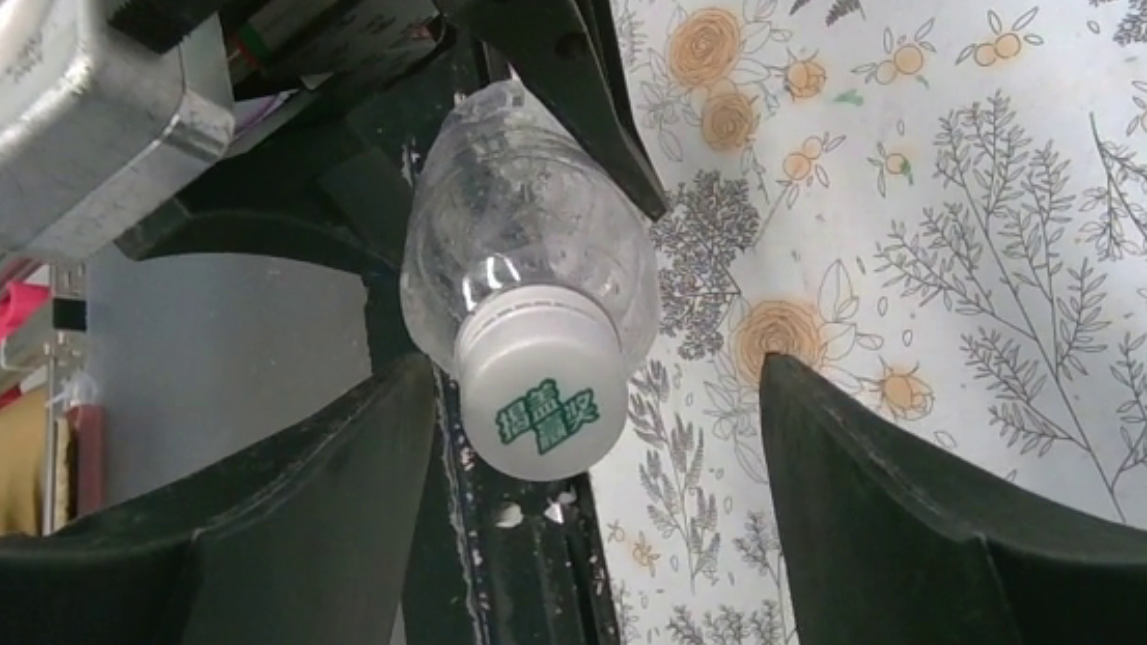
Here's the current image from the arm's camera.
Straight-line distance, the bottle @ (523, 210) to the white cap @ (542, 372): 0.061 m.
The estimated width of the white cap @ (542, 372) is 0.028 m.
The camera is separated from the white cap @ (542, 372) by 0.137 m.
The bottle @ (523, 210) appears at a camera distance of 0.189 m.
